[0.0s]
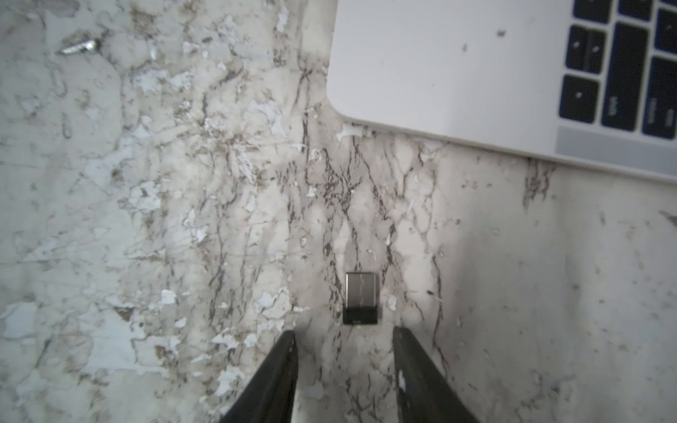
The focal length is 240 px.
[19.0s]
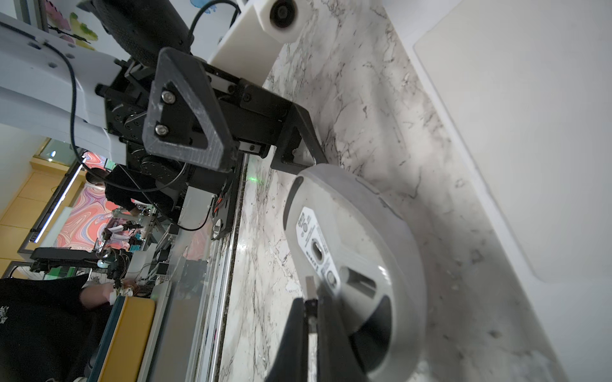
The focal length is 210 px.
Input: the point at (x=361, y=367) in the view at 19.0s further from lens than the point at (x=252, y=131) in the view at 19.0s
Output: no
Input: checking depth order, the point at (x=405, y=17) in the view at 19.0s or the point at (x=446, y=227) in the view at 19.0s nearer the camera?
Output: Looks like the point at (x=446, y=227) in the view at 19.0s.
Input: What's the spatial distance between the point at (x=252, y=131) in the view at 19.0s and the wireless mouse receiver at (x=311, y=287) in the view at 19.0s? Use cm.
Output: Roughly 13.3 centimetres in a straight line.
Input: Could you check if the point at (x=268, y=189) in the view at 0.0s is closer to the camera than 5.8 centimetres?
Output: no
